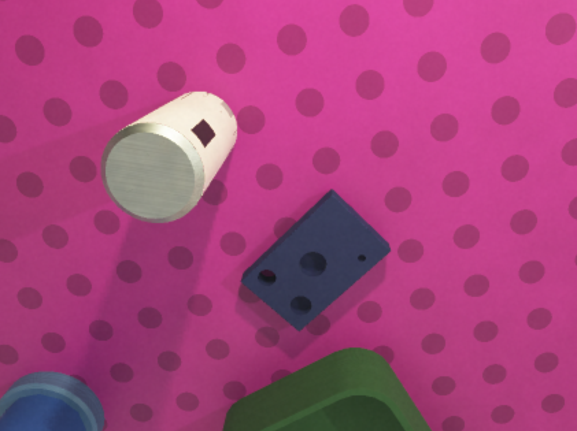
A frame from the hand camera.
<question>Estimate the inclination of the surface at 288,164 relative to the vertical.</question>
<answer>approximately 90°</answer>
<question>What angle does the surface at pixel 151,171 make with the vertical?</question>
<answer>approximately 90°</answer>
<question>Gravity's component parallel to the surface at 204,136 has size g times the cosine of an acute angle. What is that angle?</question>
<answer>approximately 0°</answer>
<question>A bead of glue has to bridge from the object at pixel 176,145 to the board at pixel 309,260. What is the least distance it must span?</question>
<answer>approximately 7.4cm</answer>
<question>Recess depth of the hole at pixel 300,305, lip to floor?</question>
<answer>approximately 0.9cm</answer>
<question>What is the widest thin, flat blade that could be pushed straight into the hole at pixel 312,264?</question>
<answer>approximately 2.1cm</answer>
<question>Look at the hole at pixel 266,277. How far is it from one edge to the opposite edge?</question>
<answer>approximately 1.4cm</answer>
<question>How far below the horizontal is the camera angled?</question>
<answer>approximately 70°</answer>
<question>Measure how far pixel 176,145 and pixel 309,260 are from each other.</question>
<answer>approximately 18.5cm</answer>
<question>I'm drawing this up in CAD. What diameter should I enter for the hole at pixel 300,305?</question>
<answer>approximately 1.7cm</answer>
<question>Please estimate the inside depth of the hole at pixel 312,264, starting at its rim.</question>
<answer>approximately 0.9cm</answer>
